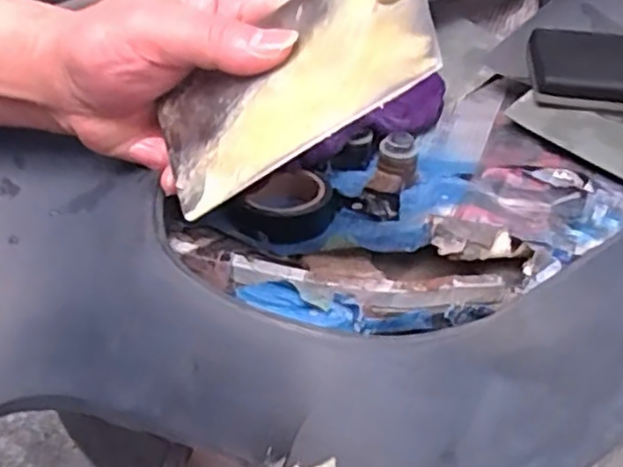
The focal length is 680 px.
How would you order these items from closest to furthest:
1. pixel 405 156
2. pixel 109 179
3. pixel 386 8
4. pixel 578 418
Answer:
pixel 386 8, pixel 578 418, pixel 109 179, pixel 405 156

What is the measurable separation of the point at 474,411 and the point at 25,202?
0.772 ft

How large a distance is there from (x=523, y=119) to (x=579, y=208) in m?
0.087

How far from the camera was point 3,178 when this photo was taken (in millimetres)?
342

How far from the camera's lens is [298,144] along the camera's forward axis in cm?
23.6

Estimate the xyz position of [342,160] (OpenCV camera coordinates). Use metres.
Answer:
(0.018, -0.043, 0.406)

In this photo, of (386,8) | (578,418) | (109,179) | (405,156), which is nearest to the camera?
(386,8)

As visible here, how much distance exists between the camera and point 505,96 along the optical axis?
1.556ft

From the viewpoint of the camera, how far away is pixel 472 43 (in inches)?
20.54

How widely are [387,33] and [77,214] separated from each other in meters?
0.177

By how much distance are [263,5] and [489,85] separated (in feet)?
0.811

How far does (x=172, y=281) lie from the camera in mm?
277

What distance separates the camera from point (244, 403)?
10.31 inches

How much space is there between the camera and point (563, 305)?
0.292 meters

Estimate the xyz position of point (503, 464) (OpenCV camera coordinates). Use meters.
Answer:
(0.074, 0.090, 0.268)

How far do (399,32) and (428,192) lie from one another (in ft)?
0.561

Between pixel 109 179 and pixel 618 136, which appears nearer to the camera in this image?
pixel 109 179

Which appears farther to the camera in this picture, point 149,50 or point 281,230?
point 281,230

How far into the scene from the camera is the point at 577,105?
1.391 ft

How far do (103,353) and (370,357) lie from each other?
11.6cm

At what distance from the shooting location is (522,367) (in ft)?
0.914

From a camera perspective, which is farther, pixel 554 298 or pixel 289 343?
pixel 554 298

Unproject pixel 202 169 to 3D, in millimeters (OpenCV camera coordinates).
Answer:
(-41, -24, 255)
